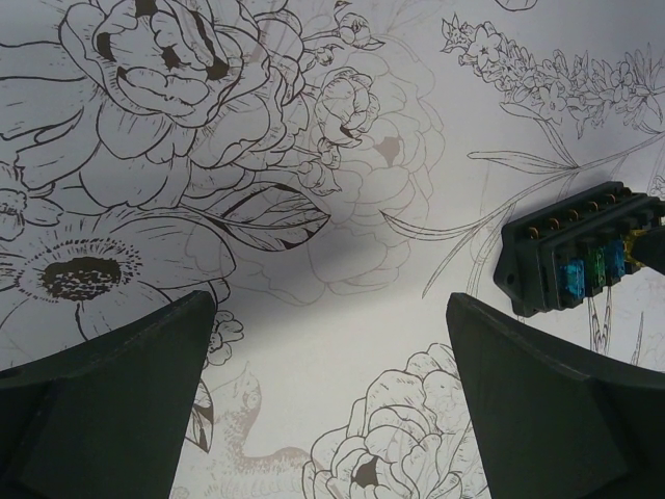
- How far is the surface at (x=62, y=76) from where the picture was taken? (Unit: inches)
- ~5 inches
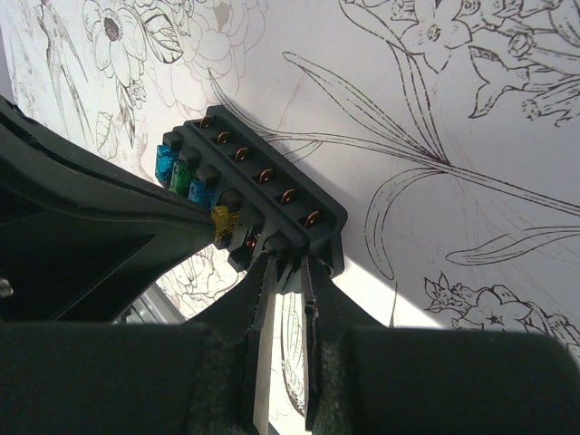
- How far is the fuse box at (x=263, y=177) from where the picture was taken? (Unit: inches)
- ~6 inches
